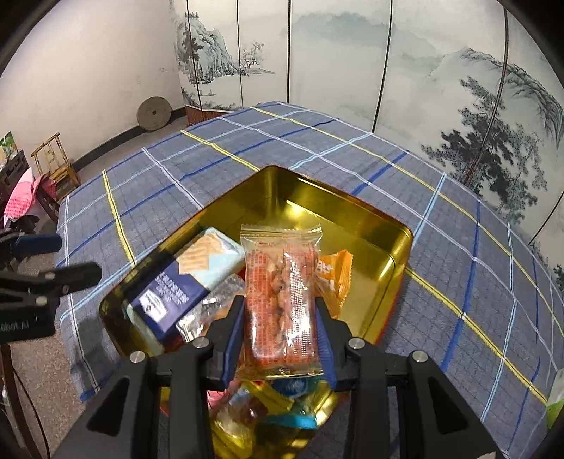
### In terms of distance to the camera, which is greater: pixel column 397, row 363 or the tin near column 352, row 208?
The tin near column 352, row 208 sits farther back.

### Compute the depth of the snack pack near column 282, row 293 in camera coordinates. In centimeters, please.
Estimated at 11.4 cm.

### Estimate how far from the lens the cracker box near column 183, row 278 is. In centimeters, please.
Roughly 16.6 cm.

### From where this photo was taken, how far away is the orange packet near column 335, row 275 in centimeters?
Somewhere near 15.8 cm.

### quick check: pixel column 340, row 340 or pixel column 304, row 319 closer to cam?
That's pixel column 340, row 340.

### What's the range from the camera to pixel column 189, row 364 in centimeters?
Approximately 6.2 cm.

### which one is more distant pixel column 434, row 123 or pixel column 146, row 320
Pixel column 434, row 123 lies farther out.

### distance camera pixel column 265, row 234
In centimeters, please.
Approximately 13.9 cm.

